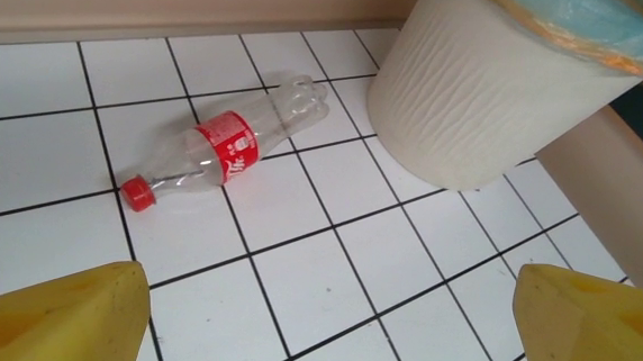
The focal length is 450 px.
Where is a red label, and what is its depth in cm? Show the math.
Pixel: (233, 142)
Edges: (217, 115), (244, 169)
Apparent size = sqrt((244 - 217)^2 + (169 - 115)^2) = 60 px
True size: about 6.0 cm
Distance from the camera = focal length * true size / apparent size = 450 * 6.0 / 60 = 45.0 cm
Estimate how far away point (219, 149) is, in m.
0.42
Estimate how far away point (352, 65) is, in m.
0.67
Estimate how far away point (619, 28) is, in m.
0.36
